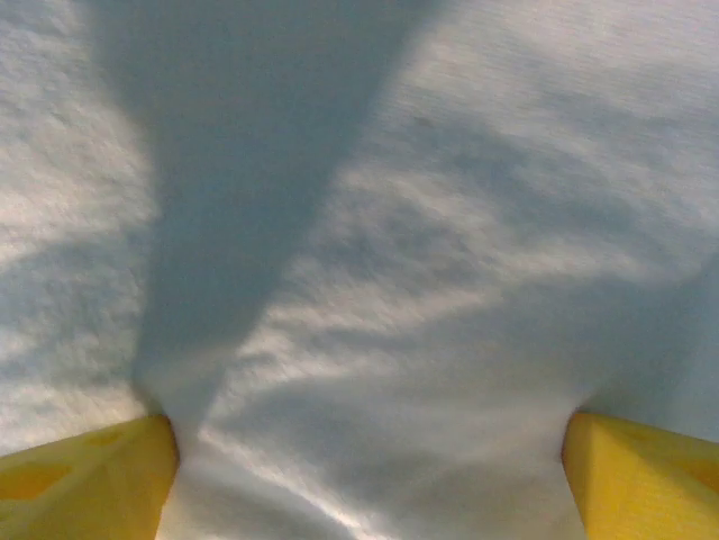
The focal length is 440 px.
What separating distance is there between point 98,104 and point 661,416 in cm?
12.3

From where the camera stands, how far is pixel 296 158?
73 millimetres

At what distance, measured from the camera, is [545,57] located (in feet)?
0.222

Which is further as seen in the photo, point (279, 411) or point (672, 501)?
point (279, 411)

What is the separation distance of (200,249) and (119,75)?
0.030 meters

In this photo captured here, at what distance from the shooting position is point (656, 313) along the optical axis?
0.084 meters

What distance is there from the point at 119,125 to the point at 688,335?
0.363ft

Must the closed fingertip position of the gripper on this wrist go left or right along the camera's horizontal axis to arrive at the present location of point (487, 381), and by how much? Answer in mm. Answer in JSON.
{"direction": "right", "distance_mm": 24}

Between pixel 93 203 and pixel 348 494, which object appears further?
pixel 348 494

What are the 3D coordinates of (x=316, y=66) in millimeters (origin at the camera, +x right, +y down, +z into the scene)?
(-7, -32, 68)

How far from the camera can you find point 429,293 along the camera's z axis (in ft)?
0.268

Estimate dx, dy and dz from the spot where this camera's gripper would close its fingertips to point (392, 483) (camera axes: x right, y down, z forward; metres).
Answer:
(0.006, 0.012, 0.006)

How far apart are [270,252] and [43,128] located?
4.1cm

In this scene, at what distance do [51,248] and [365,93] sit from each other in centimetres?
6.1

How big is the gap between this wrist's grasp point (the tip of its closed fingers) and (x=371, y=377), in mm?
15

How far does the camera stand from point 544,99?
0.070 m

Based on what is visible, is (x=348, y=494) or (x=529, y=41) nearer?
(x=529, y=41)

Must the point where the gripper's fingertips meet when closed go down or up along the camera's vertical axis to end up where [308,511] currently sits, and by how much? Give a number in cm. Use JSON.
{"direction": "down", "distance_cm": 2.0}

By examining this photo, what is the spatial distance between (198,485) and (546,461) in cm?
7.8

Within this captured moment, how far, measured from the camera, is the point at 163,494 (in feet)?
0.295

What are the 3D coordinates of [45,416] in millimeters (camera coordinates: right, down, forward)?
(-64, 29, 88)

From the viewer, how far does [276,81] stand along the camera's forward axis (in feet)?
0.224

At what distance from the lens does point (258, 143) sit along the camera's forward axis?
0.072m

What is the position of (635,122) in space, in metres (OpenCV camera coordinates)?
(0.045, -0.025, 0.071)

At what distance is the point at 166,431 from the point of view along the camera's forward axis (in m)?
0.090
